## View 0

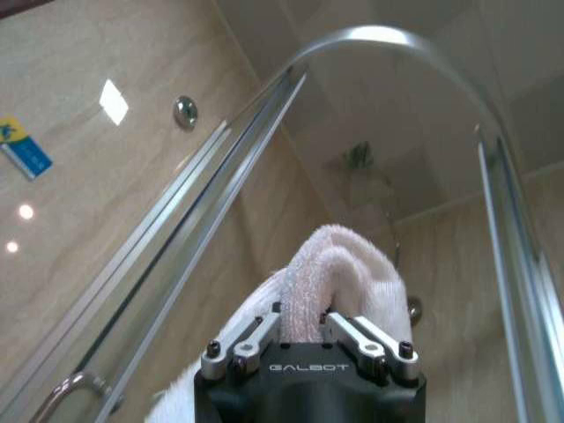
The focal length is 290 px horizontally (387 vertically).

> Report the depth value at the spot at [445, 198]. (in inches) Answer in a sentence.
It's roughly 53.2 in from the lens.
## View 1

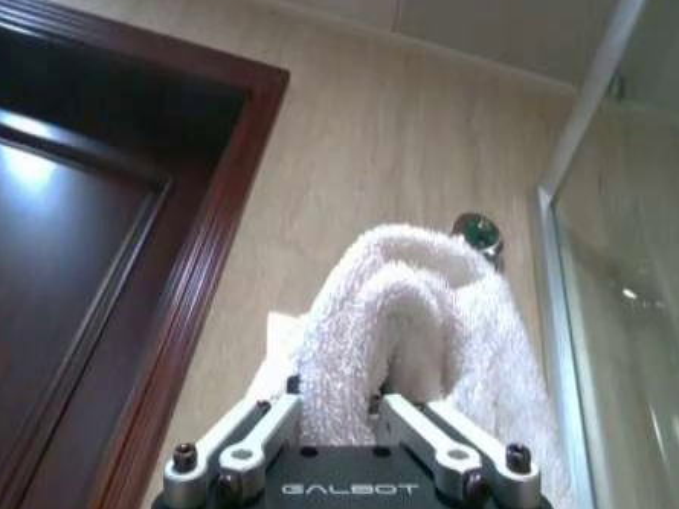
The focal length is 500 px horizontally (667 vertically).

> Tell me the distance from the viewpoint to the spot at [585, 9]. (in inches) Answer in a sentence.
That's 42.4 in.
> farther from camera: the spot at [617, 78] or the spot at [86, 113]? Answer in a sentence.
The spot at [86, 113] is further away.
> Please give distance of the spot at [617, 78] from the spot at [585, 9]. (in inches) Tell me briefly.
About 14.4 in apart.
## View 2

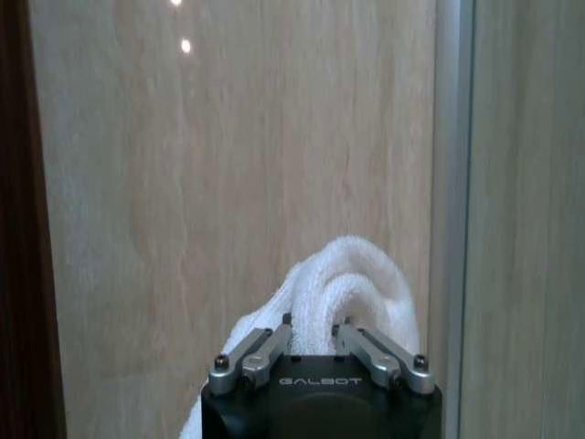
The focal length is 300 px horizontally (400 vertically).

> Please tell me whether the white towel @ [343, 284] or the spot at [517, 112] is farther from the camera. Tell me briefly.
Looks like the spot at [517, 112].
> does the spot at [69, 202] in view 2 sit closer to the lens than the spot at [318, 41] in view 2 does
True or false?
true
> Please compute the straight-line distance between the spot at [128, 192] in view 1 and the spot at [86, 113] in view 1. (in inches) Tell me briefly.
approx 8.2 in
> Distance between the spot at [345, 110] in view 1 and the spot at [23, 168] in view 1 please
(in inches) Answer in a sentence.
That's roughly 26.0 in.
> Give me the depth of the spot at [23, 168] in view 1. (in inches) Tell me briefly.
Depth: 37.7 in.
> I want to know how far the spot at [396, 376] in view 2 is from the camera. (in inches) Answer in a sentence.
It's roughly 5.0 in from the lens.
